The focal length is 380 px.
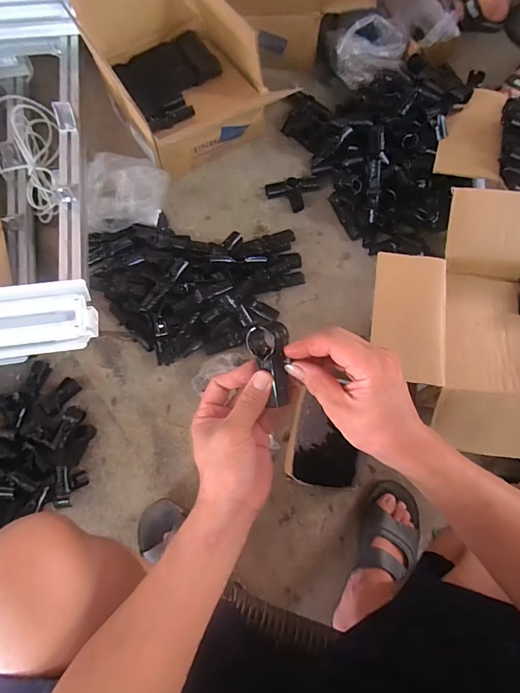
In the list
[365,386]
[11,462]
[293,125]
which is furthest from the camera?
[293,125]

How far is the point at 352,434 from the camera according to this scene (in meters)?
0.330

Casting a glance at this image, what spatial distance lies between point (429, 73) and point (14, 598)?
1233mm

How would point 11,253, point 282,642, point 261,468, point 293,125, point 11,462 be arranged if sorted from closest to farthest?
point 261,468
point 282,642
point 11,462
point 11,253
point 293,125

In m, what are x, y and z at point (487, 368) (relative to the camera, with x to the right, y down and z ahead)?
(0.440, 0.042, 0.728)

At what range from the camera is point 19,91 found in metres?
1.042

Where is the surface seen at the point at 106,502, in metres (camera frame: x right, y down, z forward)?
(-0.296, 0.301, 0.724)

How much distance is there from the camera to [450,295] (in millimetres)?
764

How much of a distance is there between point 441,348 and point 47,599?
0.668 metres

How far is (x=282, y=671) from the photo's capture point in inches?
17.52

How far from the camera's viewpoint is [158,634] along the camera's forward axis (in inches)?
11.80

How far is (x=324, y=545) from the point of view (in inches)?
28.32

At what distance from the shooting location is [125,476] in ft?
2.434

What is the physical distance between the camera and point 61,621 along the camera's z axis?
0.329 metres

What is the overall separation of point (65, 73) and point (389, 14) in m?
0.909

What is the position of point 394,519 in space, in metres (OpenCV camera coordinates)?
(0.252, 0.325, 0.705)

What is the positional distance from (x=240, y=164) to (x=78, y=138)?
0.390m

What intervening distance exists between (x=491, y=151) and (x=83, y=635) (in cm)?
110.5

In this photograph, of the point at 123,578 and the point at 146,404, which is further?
the point at 146,404

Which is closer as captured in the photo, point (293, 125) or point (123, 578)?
point (123, 578)

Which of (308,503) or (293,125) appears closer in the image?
(308,503)

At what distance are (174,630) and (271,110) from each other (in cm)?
115.0

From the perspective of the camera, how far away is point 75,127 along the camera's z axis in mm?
825
